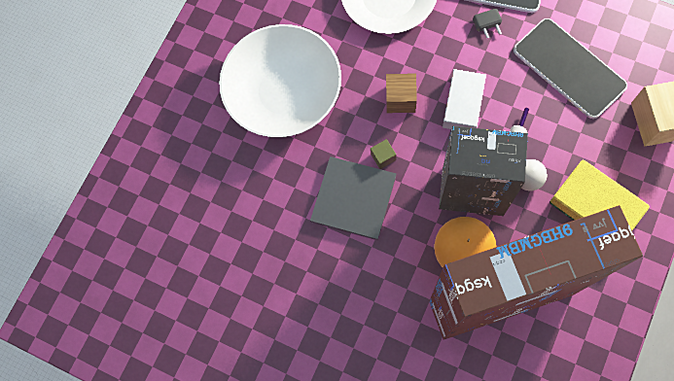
Give the depth of the block at (464, 99) relative to the camera.
~1.007 meters

Give the depth of the cube at (383, 154) relative to the camera.
~0.993 meters

Give the depth of the box at (532, 271) relative to the camera.
~0.686 meters

Give the depth of the spot at pixel (662, 11) relative to the camera.
~1.053 meters

Give the depth of the spot at pixel (252, 75) relative to the camera.
~1.061 meters

Give the depth of the spot at pixel (168, 196) relative to the camera.
~1.026 meters

farther from camera: the spot at pixel (59, 217) or the spot at pixel (549, 216)?
the spot at pixel (59, 217)

